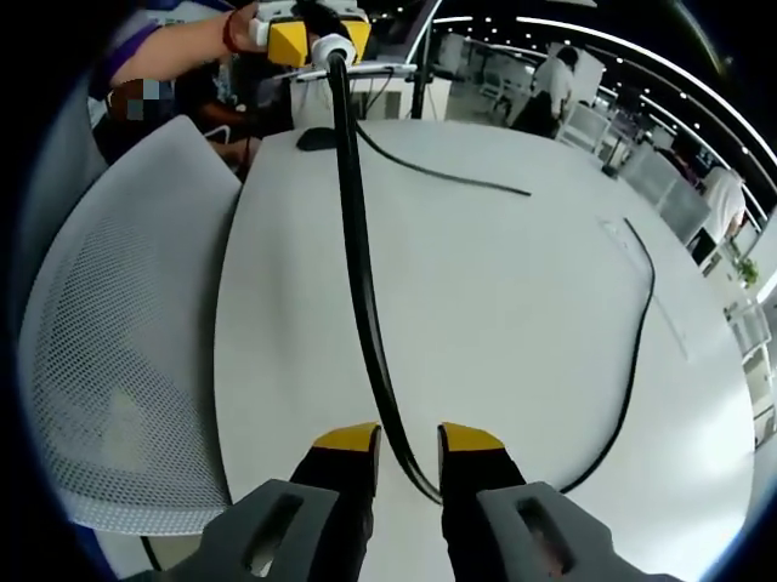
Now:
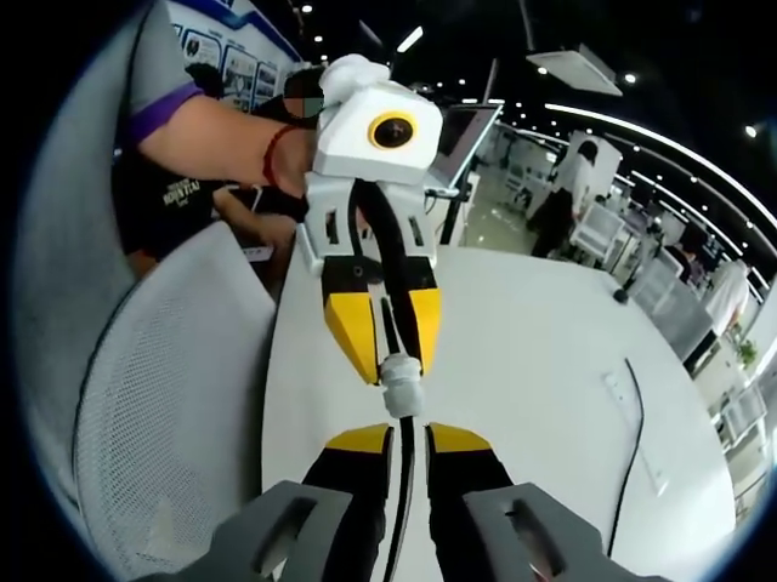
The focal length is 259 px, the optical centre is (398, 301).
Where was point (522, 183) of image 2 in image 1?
[500, 92]
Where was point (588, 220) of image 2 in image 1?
[571, 120]
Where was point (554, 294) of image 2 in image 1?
[535, 156]
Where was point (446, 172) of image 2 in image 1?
[401, 54]
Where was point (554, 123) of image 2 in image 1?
[528, 35]
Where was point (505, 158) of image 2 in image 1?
[480, 72]
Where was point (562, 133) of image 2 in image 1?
[539, 46]
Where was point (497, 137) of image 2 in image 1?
[469, 53]
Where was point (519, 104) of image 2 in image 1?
[488, 19]
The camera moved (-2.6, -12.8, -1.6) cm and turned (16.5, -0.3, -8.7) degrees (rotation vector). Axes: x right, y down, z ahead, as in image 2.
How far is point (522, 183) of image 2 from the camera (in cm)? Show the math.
Match in image 1: (500, 92)
Lens distortion: too large to triangulate
Depth by eye ≈ 375.6 cm
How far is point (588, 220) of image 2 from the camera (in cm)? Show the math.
Match in image 1: (571, 120)
Lens distortion: too large to triangulate
Depth by eye ≈ 208.7 cm
